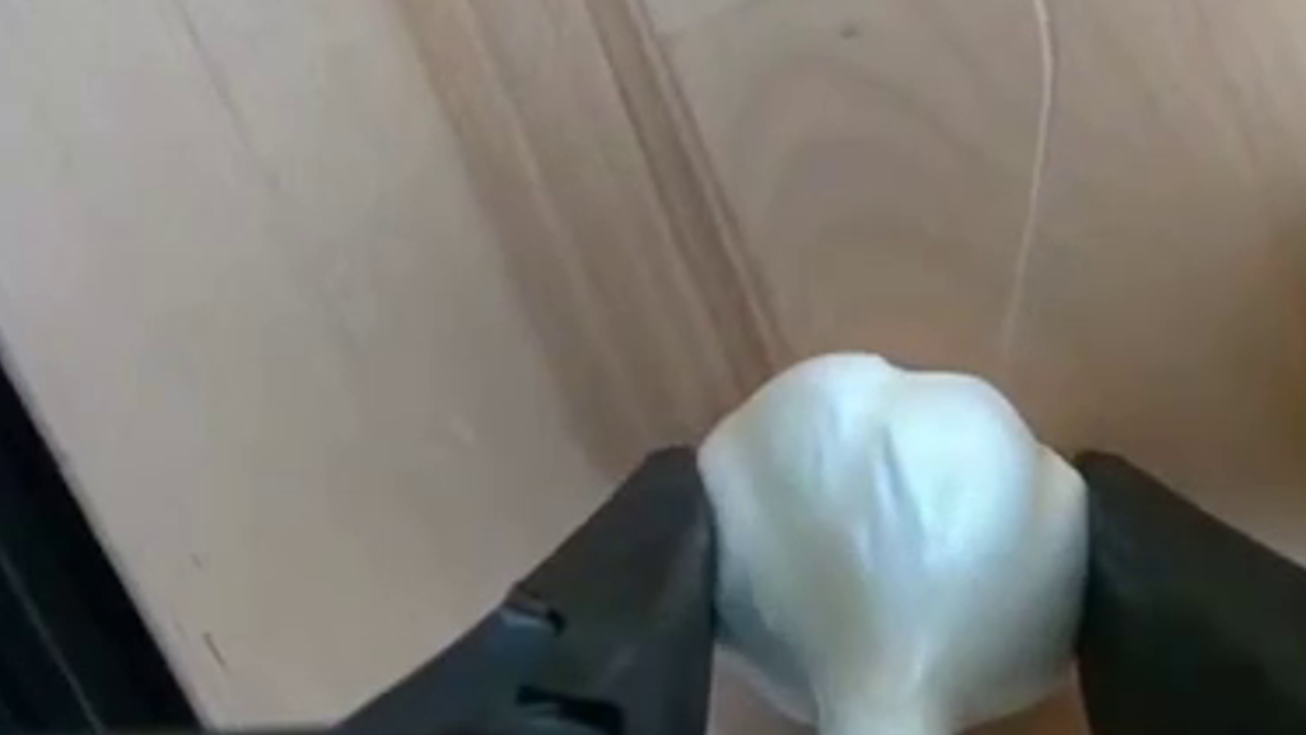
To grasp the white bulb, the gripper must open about 31 millimeters.
